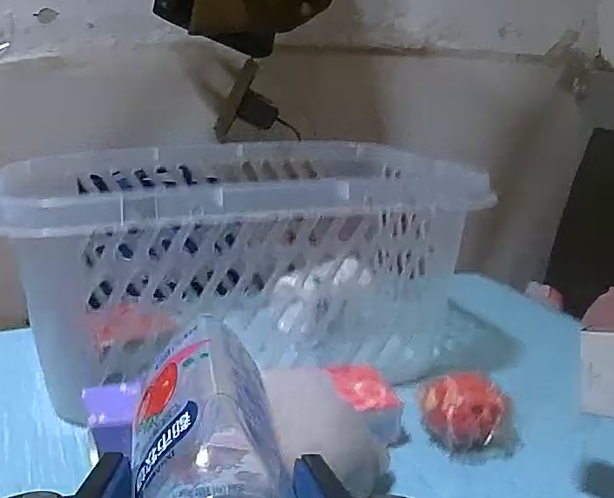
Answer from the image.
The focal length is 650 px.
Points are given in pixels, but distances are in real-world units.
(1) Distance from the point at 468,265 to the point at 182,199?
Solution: 120.6 cm.
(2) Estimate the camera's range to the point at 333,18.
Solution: 117.4 cm.
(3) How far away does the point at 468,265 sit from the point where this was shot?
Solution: 142.0 cm.
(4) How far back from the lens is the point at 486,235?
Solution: 141.3 cm.
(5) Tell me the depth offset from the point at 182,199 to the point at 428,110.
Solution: 100.0 cm.
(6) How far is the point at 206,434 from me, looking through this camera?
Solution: 13.6 cm.
